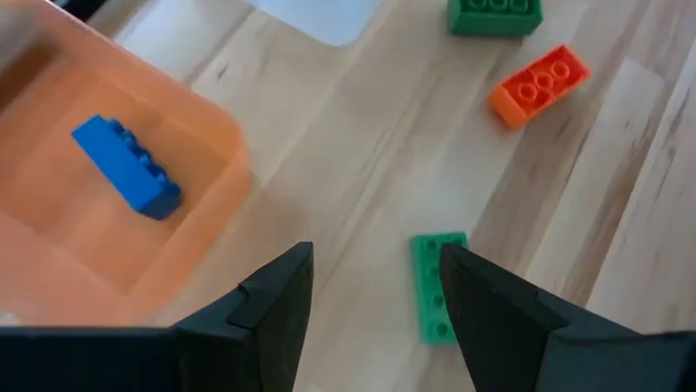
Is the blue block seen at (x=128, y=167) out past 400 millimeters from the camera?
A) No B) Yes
A) No
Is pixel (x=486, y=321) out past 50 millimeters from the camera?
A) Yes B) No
A) Yes
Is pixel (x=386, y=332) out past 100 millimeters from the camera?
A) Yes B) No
A) Yes
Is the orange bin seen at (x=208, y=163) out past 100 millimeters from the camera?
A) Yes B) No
A) Yes
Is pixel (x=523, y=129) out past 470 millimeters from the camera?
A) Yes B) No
B) No
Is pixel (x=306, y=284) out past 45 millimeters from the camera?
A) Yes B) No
A) Yes
